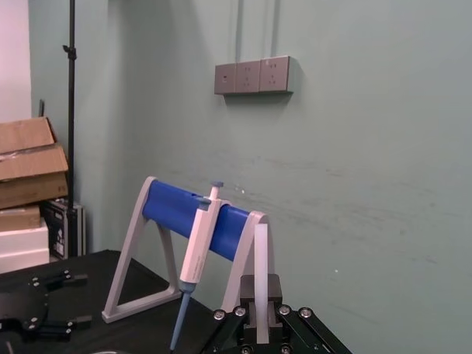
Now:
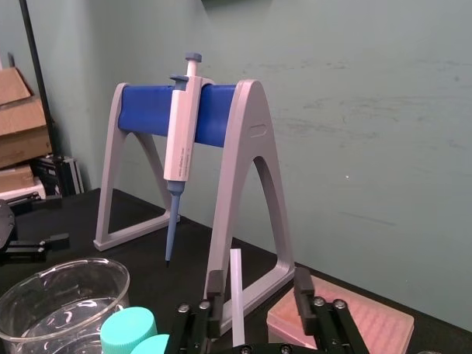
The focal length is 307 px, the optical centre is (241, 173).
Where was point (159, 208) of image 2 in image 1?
[164, 281]
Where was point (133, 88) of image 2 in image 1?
[160, 183]
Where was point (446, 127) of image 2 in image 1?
[424, 243]
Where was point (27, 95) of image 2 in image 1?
[51, 142]
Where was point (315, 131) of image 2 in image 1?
[311, 225]
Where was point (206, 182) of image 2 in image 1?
hidden
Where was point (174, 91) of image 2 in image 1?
[198, 210]
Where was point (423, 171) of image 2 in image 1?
[403, 278]
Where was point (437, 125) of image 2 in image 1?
[416, 240]
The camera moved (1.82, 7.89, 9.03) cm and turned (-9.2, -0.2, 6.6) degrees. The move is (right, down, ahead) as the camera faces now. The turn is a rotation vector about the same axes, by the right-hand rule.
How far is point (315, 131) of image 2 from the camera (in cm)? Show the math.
Match in image 1: (311, 225)
Lens distortion: small
With the camera's turn undone = (311, 225) rotated by (9.2, 0.2, -6.6) degrees = (314, 167)
Parallax in y = 167 - 131 = 36 px
Pixels from centre = 167 - 173 = -6 px
Depth = (focal length · move down - pixels from centre · move ahead) / parallax = (307 · 7.89 - (-6) · 9.03) / 36 = (2422.23 - (-54.18)) / 36 = 2476.41 / 36 = 68.8 cm
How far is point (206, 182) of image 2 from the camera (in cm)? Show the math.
Match in image 1: hidden, so can't triangulate
Depth by eye ≈ 95.7 cm
